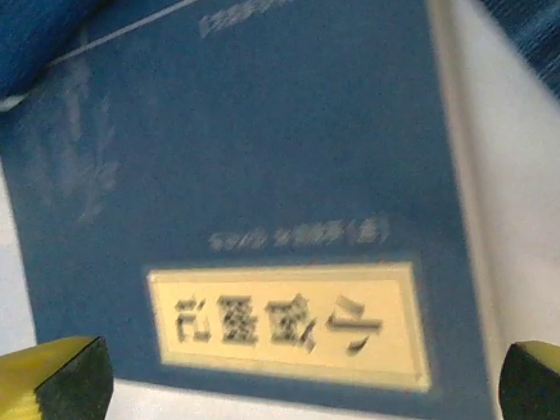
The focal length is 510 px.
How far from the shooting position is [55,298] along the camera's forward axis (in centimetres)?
20.4

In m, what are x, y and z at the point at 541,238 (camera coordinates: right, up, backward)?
(0.058, -0.006, -0.109)

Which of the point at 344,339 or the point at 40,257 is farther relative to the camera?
the point at 40,257

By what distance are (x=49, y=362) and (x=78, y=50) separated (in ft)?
0.39

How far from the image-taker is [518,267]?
4.46 inches

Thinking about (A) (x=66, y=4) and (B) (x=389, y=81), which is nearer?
(B) (x=389, y=81)

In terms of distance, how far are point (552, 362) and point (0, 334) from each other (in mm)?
257

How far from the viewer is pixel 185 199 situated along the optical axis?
0.15 meters

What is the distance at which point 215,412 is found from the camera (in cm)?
18.0

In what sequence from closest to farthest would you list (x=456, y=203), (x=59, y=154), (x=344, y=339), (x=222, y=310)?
(x=456, y=203)
(x=344, y=339)
(x=222, y=310)
(x=59, y=154)

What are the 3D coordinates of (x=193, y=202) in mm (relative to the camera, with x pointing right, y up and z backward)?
(-26, 2, -151)

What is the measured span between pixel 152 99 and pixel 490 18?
97mm

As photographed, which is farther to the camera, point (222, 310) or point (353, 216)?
point (222, 310)

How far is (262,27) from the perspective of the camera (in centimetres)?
12.6

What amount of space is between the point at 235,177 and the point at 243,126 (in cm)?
1.5

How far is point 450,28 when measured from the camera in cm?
11.0

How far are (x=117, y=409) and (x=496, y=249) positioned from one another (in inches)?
6.67

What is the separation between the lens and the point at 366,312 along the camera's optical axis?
4.90 inches

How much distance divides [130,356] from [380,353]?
0.10m

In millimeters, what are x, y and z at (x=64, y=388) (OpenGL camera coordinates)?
(-34, -28, -81)

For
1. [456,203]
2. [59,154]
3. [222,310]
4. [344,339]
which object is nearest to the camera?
[456,203]

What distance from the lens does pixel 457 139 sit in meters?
0.11

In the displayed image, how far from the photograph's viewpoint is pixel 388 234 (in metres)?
0.12
